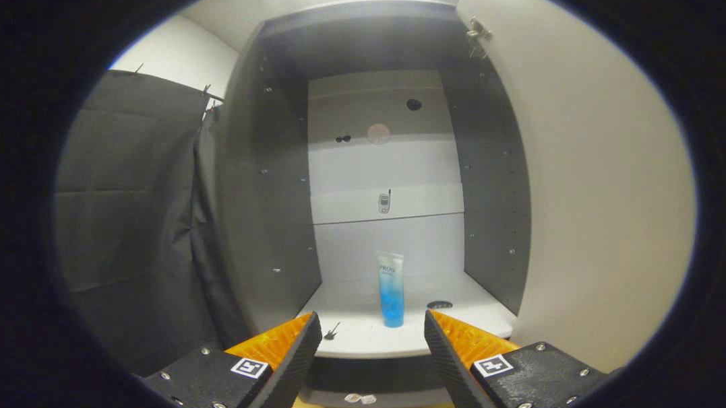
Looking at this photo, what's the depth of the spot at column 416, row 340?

Roughly 23.1 cm.

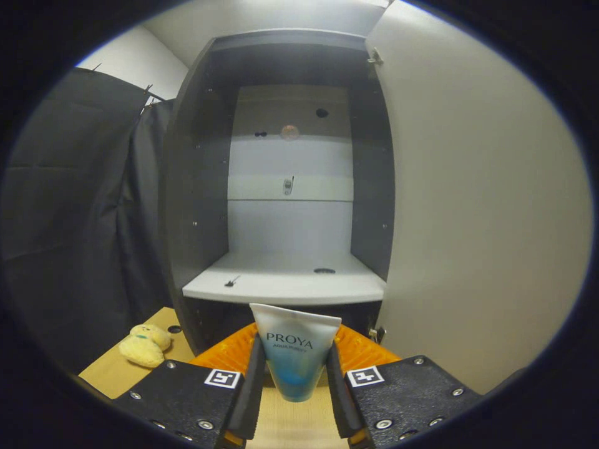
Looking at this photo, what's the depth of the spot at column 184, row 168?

Roughly 29.0 cm.

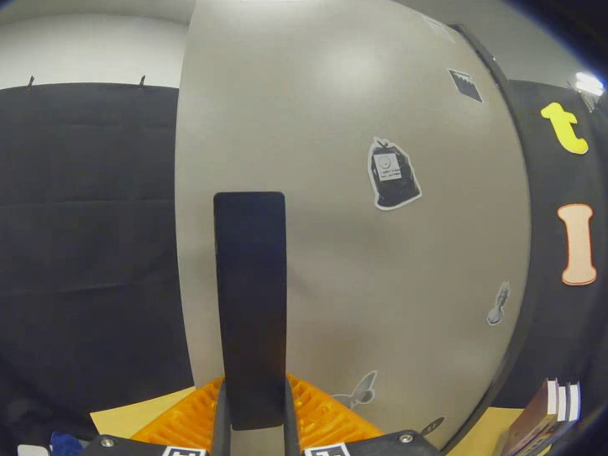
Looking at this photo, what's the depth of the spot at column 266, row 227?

Roughly 12.6 cm.

